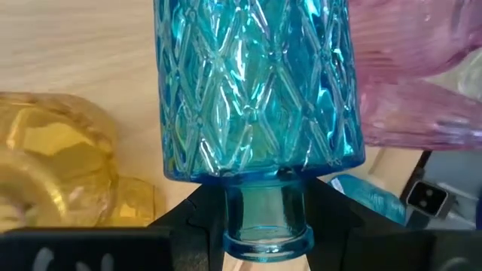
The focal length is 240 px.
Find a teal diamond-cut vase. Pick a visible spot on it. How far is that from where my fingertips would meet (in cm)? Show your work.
Where the fingertips would meet: at (265, 180), depth: about 11.0 cm
Teal diamond-cut vase: at (256, 89), depth: about 7.0 cm
Forward = object depth - fingertip depth = 7.0 - 11.0 = -4.0 cm
Right of the fingertips: about -0.6 cm
Down from the fingertips: about -3.3 cm
Distance = sqrt(forward^2 + right^2 + down^2) = sqrt((-4.0)^2 + (-0.6)^2 + (-3.3)^2) = 5.2 cm
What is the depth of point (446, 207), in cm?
34.4
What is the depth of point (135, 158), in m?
0.176
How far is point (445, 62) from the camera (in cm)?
13.1
